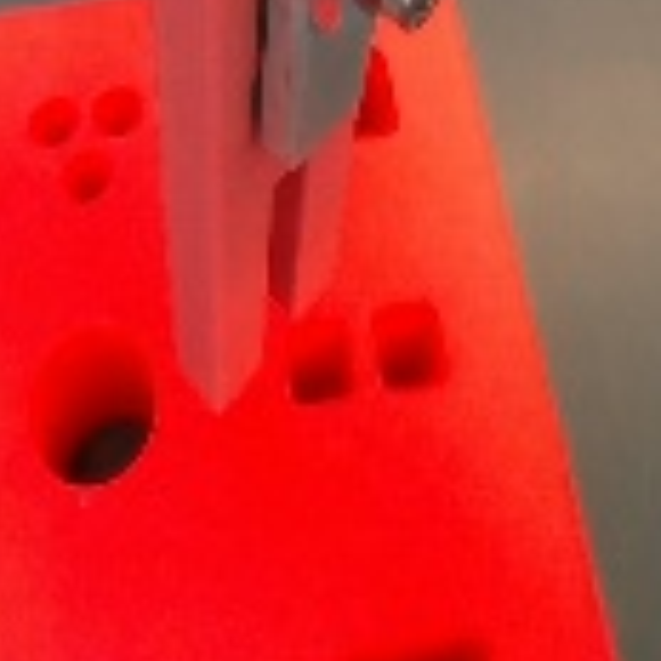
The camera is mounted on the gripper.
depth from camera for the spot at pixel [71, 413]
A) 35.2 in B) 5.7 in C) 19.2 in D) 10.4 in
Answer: D
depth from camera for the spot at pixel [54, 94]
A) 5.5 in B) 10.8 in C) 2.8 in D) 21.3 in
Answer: B
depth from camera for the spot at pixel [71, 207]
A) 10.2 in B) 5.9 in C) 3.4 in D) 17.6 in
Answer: A
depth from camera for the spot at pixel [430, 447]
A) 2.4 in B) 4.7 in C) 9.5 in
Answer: C
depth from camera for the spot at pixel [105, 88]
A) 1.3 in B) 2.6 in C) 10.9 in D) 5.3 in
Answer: C
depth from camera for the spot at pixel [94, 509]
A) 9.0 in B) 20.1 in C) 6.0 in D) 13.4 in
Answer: A
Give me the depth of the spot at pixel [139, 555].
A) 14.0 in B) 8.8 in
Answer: B
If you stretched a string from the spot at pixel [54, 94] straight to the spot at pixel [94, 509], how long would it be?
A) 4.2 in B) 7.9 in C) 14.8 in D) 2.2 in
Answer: A
